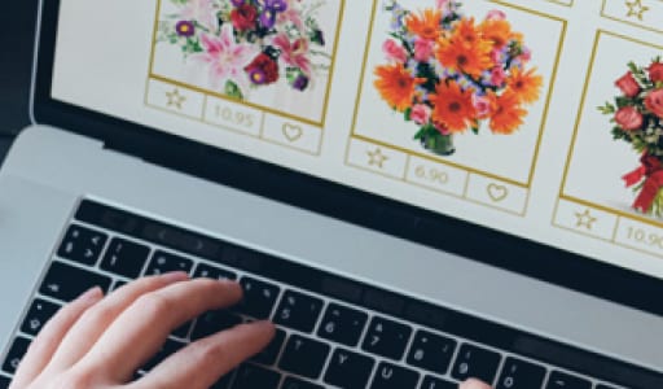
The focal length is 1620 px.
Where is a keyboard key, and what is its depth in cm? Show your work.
Location: (70, 282)
Edge pixels: (42, 283), (109, 280)
Size in the image = sqrt((109 - 42)^2 + (283 - 280)^2) = 67 px
Actual size: about 2.7 cm
Distance = focal length * actual size / size in the image = 1620 * 2.7 / 67 = 65.3 cm
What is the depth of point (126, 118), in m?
0.68
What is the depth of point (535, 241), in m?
0.66
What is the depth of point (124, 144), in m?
0.68
